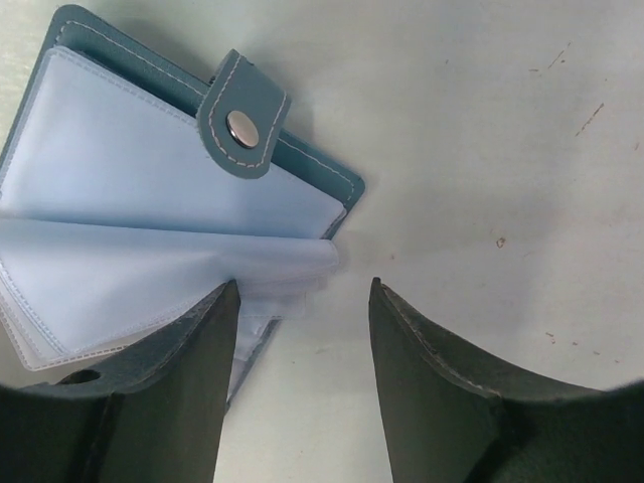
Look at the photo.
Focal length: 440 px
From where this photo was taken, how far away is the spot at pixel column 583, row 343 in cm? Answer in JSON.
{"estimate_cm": 20.8}

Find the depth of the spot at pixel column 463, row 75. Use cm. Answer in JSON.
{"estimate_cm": 15.4}

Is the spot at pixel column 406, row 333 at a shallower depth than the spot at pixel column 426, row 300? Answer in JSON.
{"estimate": true}

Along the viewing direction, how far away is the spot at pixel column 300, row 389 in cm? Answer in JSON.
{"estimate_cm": 17.9}

